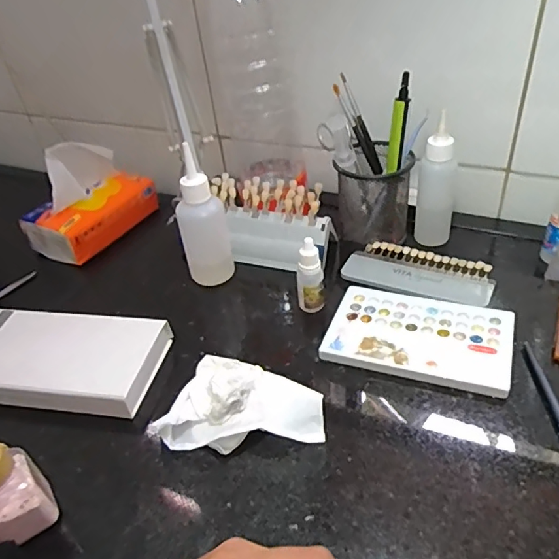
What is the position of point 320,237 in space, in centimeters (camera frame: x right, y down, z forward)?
(4.3, -4.4, 52.0)

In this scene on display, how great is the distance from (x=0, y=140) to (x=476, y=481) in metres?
1.490

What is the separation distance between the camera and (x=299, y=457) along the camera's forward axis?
359 mm

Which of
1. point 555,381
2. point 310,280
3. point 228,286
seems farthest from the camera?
point 228,286

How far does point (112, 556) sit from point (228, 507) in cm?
7.8

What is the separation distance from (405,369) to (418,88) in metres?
0.586

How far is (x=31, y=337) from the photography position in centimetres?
46.1

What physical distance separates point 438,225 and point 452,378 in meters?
0.241

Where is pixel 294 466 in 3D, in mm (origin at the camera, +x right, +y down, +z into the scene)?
(11, 136, 353)

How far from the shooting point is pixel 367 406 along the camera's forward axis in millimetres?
386

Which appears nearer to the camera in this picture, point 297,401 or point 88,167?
point 297,401

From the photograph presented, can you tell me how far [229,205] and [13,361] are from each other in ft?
0.877

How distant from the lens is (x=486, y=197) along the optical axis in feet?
1.979

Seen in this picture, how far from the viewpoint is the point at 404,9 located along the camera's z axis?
2.453ft

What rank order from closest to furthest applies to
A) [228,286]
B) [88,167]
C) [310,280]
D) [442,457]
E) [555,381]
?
1. [442,457]
2. [555,381]
3. [310,280]
4. [228,286]
5. [88,167]

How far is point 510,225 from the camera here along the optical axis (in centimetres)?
60.6

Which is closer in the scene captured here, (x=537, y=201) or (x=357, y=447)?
(x=357, y=447)

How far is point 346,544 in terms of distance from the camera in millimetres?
305

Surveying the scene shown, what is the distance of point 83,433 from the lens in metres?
0.400

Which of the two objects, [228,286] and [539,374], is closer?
[539,374]

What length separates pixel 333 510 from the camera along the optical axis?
1.064ft

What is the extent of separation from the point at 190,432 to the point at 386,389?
158 mm

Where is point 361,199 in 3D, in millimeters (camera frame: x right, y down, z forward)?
(96, -93, 581)
